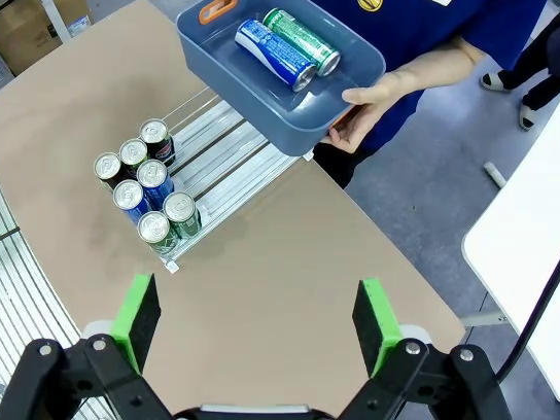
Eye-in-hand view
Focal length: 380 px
Query: Should a claim that the blue-grey bin at (247,90) takes up more space than the blue can at (270,49) be corrected?
Result: no
Query: Which would you need a bigger bag to carry, the blue can at (270,49) or the blue-grey bin at (247,90)?
Result: the blue-grey bin
